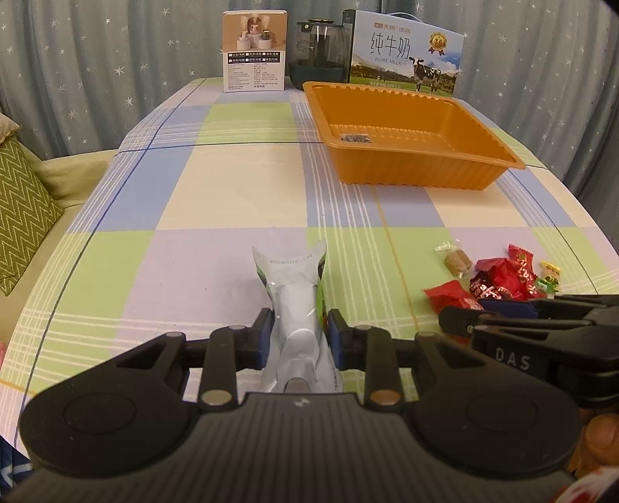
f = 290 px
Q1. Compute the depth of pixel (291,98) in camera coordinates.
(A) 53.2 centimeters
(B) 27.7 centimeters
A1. A

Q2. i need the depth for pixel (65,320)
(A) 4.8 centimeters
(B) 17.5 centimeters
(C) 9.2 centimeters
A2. B

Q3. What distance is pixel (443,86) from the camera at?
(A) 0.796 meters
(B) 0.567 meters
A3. B

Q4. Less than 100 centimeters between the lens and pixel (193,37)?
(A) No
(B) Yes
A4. B

